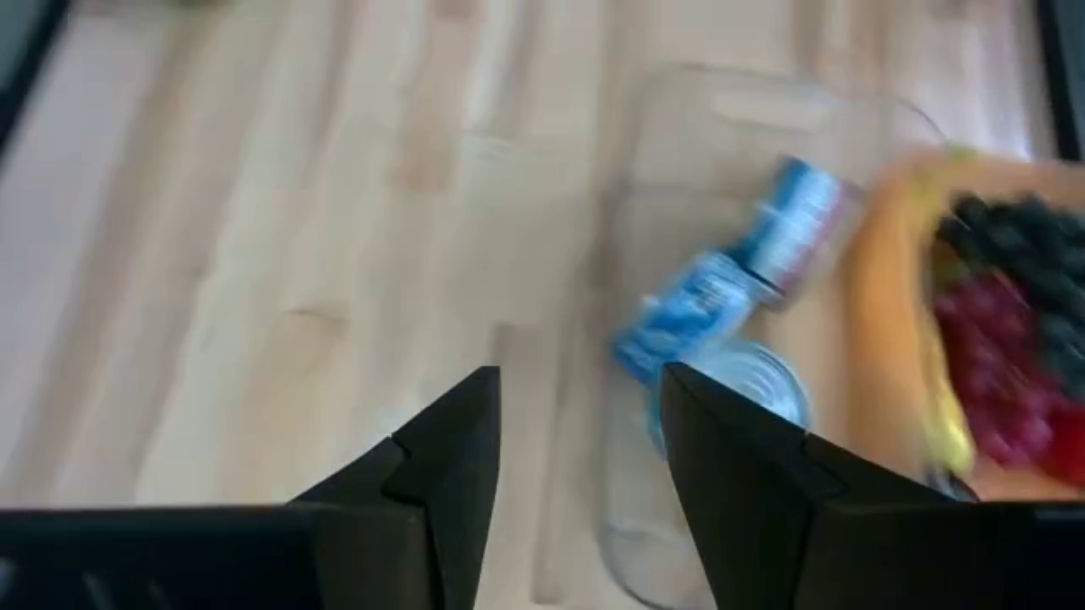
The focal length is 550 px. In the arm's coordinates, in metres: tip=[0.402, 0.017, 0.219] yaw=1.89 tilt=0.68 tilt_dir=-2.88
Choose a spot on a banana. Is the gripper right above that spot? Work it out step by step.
Banana: at (882, 322)
Going straight down, the gripper lands at: (539, 453)
Offset right in the image ≈ 0.206 m
Offset up in the image ≈ 0.076 m
Image right, in the arm's axes = (cos(yaw), sin(yaw)) = (cos(1.89), sin(1.89)) = (-0.314, 0.949)
Image up, in the arm's axes = (-sin(yaw), cos(yaw)) = (-0.949, -0.314)
Move = offset right × image right + offset up × image up = 0.206 × (-0.314, 0.949) + 0.076 × (-0.949, -0.314) = (-0.137, 0.172) m
New position = tip + move = (0.402, 0.017) + (-0.137, 0.172) = (0.265, 0.189) m
Length of the move = √((-0.137)² + 0.172²) = 0.220 m
Lined up (within 0.02 m)? 0.220 ≥ 0.02, so no
